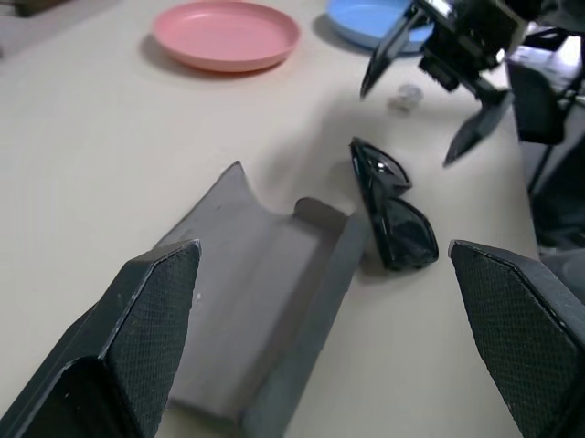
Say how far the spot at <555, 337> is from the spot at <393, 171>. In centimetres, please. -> 23.6 centimetres
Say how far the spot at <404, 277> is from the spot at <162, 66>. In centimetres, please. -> 36.2 centimetres
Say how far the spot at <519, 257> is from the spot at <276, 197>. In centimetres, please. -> 20.6 centimetres
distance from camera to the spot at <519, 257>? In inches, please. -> 3.1 inches
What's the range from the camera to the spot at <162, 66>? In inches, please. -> 16.3 inches
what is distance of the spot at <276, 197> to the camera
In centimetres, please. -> 27.4 centimetres
